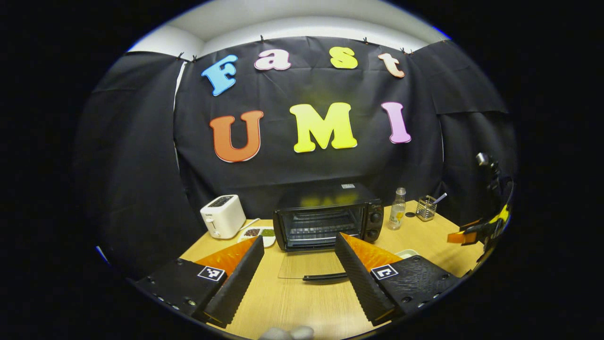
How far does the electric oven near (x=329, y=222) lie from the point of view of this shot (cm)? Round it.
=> 55cm.
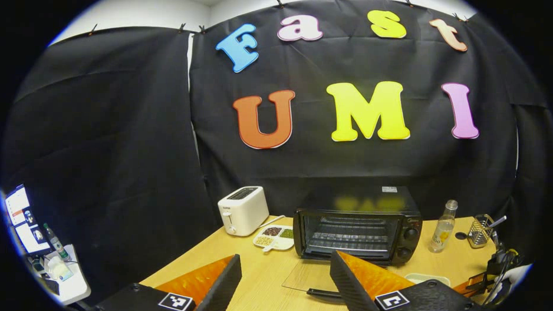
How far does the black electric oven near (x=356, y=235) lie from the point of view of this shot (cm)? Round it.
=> 49cm.
